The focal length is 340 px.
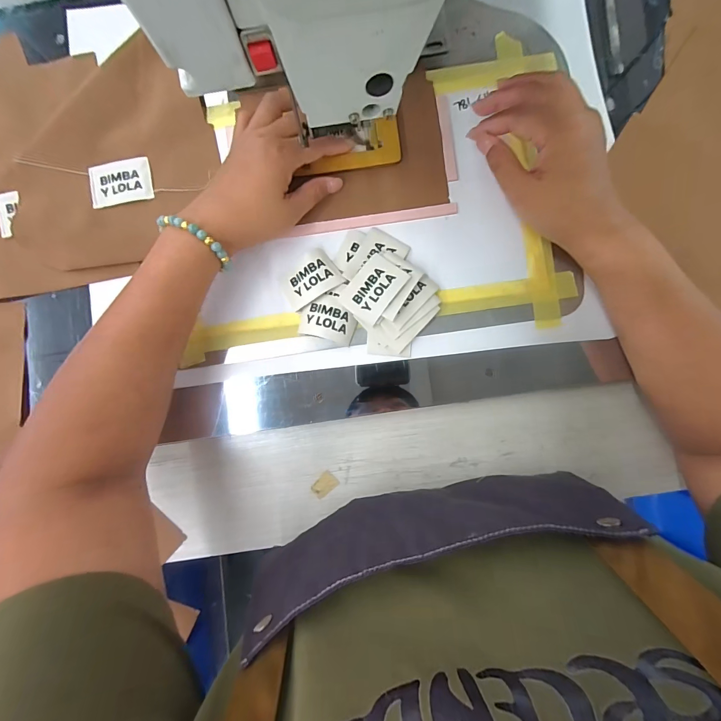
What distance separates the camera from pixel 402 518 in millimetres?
223

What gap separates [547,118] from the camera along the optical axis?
0.25m

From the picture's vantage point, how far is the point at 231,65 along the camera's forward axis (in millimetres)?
187

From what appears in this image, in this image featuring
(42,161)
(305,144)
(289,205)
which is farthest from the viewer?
(42,161)

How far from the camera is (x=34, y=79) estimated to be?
32.7 centimetres

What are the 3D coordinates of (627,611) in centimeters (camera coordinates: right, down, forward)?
(13.2, 12.4, 16.8)

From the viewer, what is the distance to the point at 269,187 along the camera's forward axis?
275 mm

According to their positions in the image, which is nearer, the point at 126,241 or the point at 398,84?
the point at 398,84

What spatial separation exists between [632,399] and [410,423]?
21.2cm

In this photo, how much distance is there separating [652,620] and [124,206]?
0.48 m

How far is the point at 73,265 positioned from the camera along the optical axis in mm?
329

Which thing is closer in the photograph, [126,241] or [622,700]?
[622,700]

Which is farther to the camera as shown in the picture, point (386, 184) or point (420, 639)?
point (386, 184)

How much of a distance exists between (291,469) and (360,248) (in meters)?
0.22

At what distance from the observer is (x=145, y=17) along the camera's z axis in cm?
15.9

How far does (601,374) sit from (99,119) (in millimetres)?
546

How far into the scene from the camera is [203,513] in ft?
1.08

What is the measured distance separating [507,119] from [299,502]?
37.6 cm

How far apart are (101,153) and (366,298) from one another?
0.29 meters

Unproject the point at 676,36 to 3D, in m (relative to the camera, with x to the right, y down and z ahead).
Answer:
(0.300, -0.308, 0.323)

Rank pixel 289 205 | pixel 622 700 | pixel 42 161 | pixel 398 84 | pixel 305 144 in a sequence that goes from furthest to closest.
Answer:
pixel 42 161, pixel 289 205, pixel 305 144, pixel 398 84, pixel 622 700

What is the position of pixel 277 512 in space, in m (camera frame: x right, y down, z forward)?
(-0.081, 0.149, 0.333)

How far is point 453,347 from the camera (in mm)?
317
